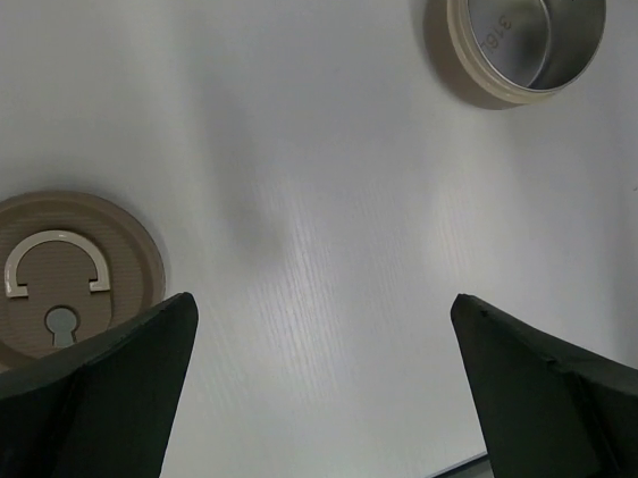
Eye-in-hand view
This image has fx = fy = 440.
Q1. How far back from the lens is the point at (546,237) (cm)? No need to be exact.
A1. 36 cm

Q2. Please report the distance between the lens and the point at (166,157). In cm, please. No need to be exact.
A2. 29 cm

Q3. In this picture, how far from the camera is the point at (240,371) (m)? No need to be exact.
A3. 0.31 m

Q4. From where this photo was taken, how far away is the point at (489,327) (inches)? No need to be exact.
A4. 5 in

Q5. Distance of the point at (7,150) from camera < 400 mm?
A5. yes

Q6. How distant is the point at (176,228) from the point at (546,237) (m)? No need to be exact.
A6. 0.29 m

